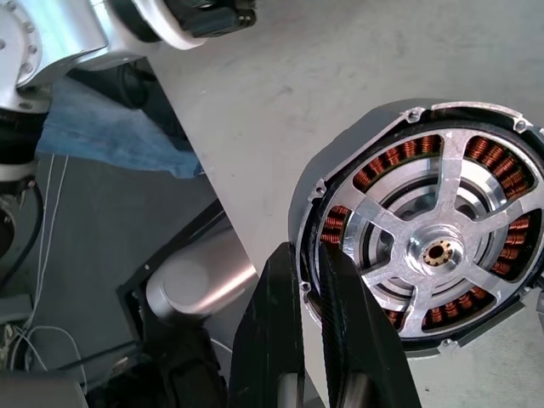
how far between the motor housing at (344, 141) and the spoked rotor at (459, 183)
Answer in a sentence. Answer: The 3D distance between the motor housing at (344, 141) and the spoked rotor at (459, 183) comes to 0.034 m.
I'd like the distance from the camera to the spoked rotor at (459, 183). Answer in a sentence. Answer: Seen from the camera, the spoked rotor at (459, 183) lies at a depth of 0.092 m.
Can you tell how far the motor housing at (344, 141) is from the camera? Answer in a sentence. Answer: The scene depth at the motor housing at (344, 141) is 0.101 m.
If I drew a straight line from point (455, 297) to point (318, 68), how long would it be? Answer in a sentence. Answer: Measured in 3D, the distance from point (455, 297) to point (318, 68) is 0.171 m.
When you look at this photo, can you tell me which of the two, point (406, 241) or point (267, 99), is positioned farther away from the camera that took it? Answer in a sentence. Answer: Comparing how far point (406, 241) and point (267, 99) are from the camera, the farther is point (267, 99).
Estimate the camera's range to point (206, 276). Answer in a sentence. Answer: In this image, the depth of point (206, 276) is roughly 0.397 m.
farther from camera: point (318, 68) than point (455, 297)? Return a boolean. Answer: true
